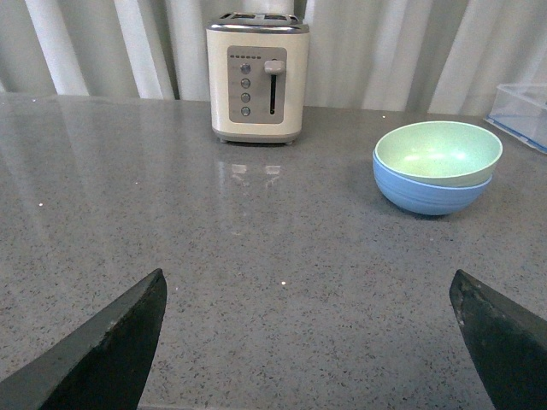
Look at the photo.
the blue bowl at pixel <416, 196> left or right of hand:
Right
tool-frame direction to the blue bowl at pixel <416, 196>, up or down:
Down
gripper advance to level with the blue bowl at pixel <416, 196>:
25 cm
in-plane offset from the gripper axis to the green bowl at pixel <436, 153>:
21 cm right and 9 cm down
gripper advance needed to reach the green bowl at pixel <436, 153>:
35 cm
